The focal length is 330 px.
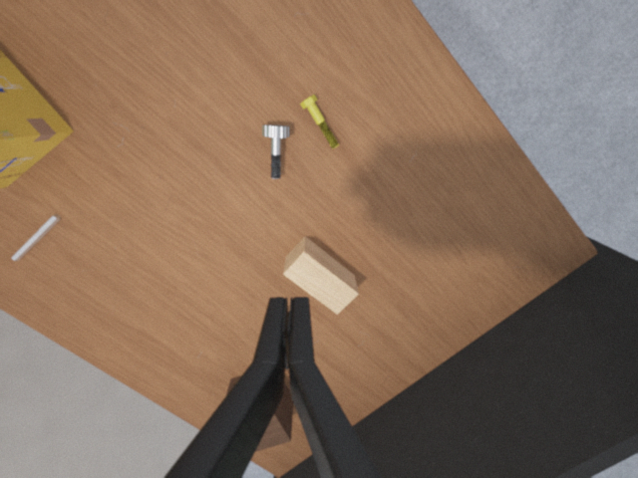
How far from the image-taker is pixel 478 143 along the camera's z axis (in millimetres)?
307

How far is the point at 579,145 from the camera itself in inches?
44.29

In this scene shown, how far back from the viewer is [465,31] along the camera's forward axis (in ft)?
3.255

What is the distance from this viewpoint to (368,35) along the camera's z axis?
273 mm

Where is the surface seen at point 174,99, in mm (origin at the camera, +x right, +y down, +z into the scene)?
(-125, -122, 288)

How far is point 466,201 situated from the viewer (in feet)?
1.077

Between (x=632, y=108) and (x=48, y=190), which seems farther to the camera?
(x=632, y=108)

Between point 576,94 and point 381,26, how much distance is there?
3.760ft

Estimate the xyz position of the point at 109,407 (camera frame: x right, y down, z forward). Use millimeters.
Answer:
(-433, 349, 685)

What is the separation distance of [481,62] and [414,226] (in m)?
0.960

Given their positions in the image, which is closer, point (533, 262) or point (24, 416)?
point (533, 262)

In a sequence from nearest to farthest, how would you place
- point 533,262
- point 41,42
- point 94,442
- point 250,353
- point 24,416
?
point 41,42 < point 533,262 < point 250,353 < point 24,416 < point 94,442

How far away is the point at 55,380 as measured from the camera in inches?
25.48

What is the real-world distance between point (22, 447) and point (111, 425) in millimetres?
142

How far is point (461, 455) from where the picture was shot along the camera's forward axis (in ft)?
1.035

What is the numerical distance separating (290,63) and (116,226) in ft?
0.756

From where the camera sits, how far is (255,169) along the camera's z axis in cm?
31.3
